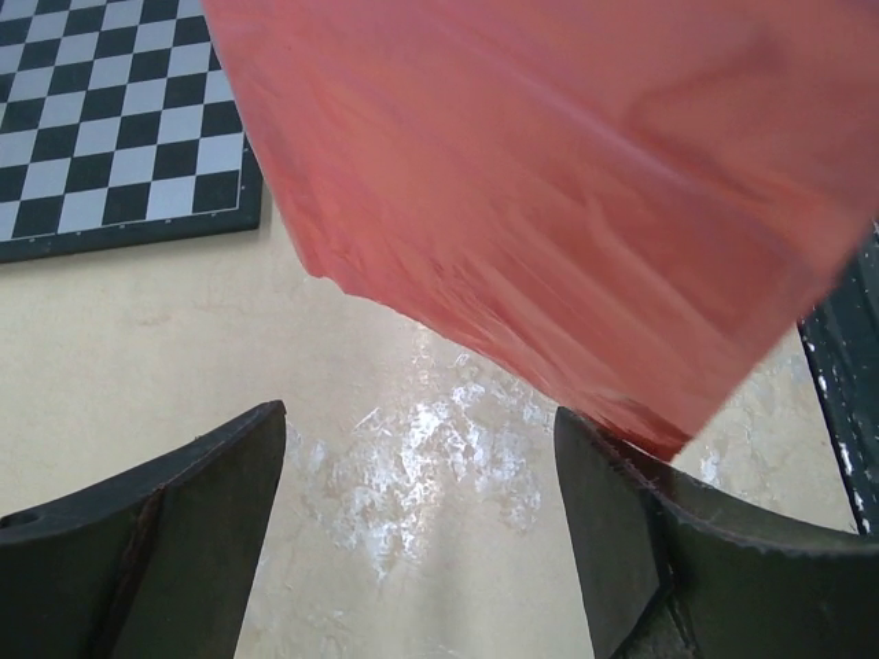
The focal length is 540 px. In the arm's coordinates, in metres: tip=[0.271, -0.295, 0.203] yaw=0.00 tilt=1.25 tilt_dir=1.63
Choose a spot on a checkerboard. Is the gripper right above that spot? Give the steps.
Checkerboard: pixel (127, 150)
Going straight down, the gripper lands at: (479, 497)
Error right in the image ≈ -0.273 m
Error up in the image ≈ 0.265 m
Image right, in the arm's axes = (cos(yaw), sin(yaw)) = (cos(0.00), sin(0.00)) = (1.000, 0.000)
Image up, in the arm's axes = (-sin(yaw), cos(yaw)) = (0.000, 1.000)
Move = error right × image right + error up × image up = -0.273 × (1.000, 0.000) + 0.265 × (0.000, 1.000) = (-0.273, 0.265) m
Target = tip + move = (0.271, -0.295) + (-0.273, 0.265) = (-0.002, -0.030) m
Distance to move = √((-0.273)² + 0.265²) = 0.380 m
Lined up (within 0.02 m)? 0.380 ≥ 0.02, so no
